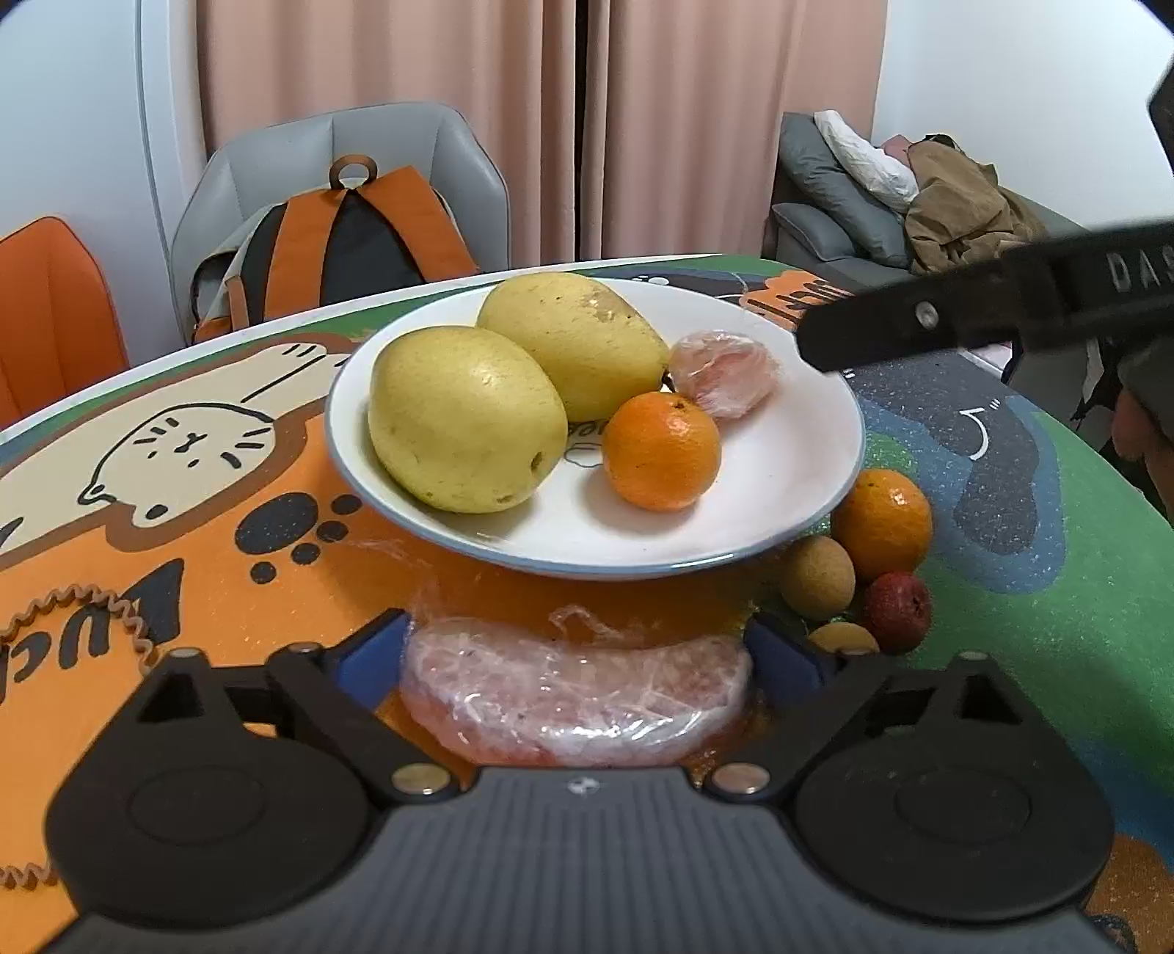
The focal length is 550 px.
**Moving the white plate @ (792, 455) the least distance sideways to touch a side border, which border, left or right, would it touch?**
right

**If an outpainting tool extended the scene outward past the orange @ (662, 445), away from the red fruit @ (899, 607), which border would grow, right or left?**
left

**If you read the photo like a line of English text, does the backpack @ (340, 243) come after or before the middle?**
before

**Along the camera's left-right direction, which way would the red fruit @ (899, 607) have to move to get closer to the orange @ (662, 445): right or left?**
left

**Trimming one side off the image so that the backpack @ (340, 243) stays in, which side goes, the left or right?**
right

